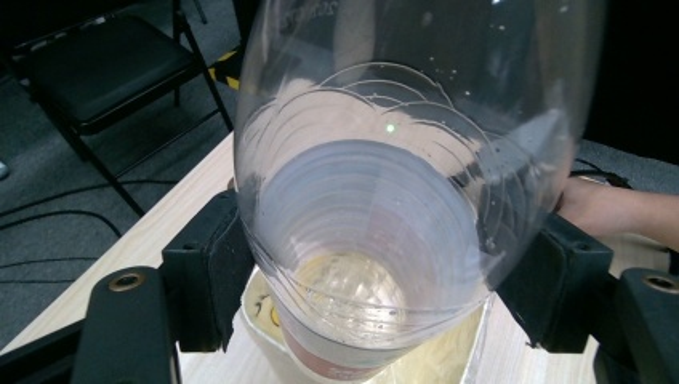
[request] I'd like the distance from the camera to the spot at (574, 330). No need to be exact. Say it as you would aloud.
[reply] seven centimetres
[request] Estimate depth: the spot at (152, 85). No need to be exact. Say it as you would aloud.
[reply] ninety-nine centimetres
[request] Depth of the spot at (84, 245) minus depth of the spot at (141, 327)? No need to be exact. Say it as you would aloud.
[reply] one hundred eight centimetres
